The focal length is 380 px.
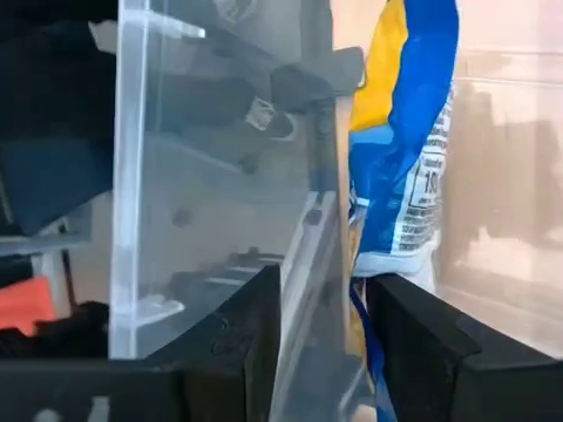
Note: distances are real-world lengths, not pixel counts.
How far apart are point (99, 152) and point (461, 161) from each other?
0.847 m

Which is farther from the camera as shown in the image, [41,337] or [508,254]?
[41,337]

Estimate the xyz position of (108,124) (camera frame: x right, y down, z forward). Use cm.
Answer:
(-39.4, -19.7, 87.5)

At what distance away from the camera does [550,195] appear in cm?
17.3

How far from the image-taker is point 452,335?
64 millimetres

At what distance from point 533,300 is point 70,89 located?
0.898 meters

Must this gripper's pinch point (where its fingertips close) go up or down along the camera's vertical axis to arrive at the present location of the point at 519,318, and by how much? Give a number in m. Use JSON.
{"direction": "down", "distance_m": 0.035}

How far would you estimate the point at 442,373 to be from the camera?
6.4cm

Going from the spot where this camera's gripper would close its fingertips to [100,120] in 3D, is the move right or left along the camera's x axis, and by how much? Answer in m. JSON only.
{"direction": "left", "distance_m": 0.419}

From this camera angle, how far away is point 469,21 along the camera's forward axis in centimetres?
18.0

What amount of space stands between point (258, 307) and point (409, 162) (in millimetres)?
51

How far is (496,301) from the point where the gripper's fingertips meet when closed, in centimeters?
13.2

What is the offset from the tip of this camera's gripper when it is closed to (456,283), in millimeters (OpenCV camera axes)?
(81, 20, 92)

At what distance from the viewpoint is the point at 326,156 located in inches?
8.97

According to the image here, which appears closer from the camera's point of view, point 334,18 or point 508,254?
point 508,254

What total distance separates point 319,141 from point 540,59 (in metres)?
0.115

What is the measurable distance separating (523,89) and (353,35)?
92 mm

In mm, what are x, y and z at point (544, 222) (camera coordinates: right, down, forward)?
(125, 5, 176)

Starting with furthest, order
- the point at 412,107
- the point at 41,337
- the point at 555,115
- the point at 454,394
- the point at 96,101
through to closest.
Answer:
the point at 96,101
the point at 41,337
the point at 555,115
the point at 412,107
the point at 454,394

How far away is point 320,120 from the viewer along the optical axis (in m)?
0.224

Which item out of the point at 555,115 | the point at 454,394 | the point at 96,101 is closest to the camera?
the point at 454,394

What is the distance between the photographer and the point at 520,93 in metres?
0.173

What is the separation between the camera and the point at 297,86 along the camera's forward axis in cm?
21.9

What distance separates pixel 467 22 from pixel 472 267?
12.2 centimetres

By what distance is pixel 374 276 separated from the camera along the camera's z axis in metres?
0.099

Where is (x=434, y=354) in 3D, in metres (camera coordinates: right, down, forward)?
(0.027, 0.026, 0.067)

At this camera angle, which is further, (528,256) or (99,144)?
(99,144)
